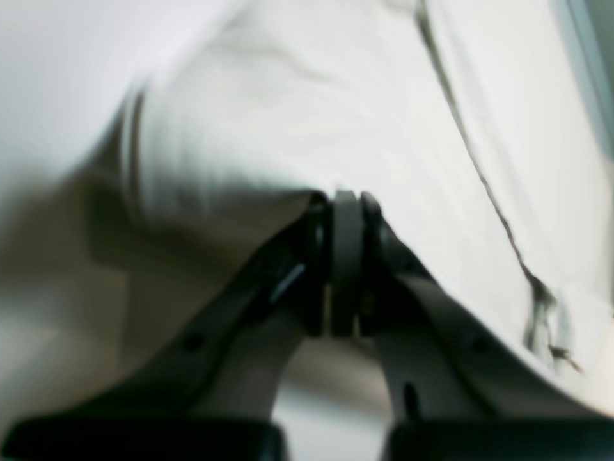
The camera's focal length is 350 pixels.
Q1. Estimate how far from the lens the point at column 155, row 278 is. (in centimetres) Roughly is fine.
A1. Estimated at 17 centimetres.

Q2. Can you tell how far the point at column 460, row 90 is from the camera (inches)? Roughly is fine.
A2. The camera is 13 inches from the point at column 460, row 90.

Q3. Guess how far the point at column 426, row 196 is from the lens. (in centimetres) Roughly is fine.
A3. That's 29 centimetres.

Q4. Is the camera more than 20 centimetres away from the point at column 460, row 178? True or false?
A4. True.

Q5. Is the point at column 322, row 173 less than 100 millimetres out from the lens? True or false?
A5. False.

